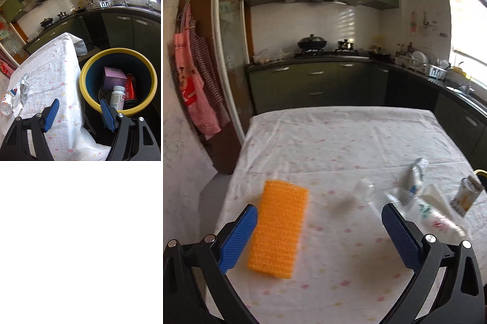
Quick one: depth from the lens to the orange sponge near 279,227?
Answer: 17.4 cm.
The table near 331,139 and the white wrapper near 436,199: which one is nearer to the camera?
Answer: The white wrapper.
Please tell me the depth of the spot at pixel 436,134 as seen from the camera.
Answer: 38.1 cm.
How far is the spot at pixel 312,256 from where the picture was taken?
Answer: 16.9 cm.
